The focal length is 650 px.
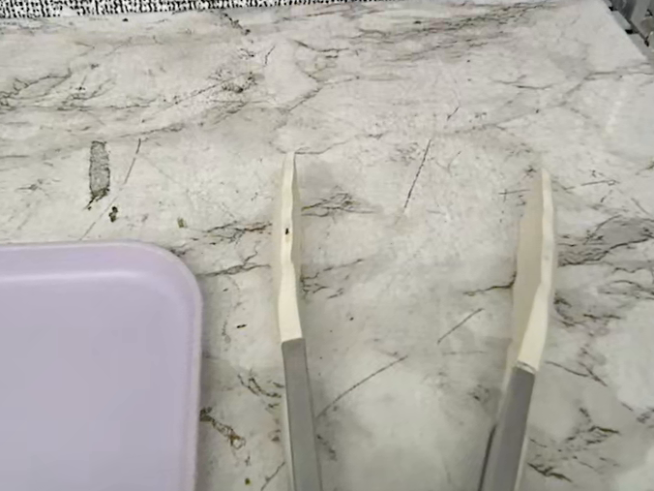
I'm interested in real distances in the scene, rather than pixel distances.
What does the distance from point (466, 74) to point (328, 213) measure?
0.128 m

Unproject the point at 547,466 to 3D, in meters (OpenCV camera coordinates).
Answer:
(0.066, 0.063, 0.202)

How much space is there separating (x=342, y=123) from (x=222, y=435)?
16.8cm

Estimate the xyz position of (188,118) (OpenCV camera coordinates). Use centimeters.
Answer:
(-7.1, -5.9, 32.3)

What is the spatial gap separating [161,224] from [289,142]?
0.249 feet

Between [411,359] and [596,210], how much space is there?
11.3 centimetres

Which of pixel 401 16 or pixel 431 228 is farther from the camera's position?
pixel 401 16

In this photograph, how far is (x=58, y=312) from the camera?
232 millimetres

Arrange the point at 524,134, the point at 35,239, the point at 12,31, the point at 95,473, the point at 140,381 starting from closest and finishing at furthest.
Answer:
1. the point at 95,473
2. the point at 140,381
3. the point at 35,239
4. the point at 524,134
5. the point at 12,31

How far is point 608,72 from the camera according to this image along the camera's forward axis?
1.179ft

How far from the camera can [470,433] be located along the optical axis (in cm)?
20.9

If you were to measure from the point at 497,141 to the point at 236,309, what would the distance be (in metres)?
0.153

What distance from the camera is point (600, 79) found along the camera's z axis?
353 mm

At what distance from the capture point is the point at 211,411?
20.9cm

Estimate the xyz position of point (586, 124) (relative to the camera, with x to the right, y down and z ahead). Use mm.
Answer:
(123, -54, 327)

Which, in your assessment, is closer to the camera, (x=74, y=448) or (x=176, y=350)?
(x=74, y=448)

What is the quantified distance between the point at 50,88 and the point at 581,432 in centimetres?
29.3

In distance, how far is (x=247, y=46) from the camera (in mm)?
369

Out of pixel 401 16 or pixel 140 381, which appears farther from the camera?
pixel 401 16

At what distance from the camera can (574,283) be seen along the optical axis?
0.837 ft

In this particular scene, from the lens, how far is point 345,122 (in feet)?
1.058

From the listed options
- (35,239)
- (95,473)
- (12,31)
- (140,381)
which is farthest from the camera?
(12,31)

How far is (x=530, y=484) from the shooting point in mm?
198
